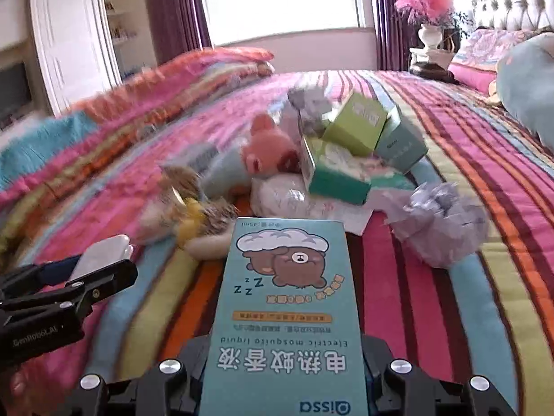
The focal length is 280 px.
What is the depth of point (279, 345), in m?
0.081
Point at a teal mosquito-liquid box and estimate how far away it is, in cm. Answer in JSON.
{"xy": [284, 377], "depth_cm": 7.3}
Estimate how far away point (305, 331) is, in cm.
8.5
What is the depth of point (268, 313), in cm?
9.0
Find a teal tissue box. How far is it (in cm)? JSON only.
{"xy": [401, 147], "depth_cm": 27.9}
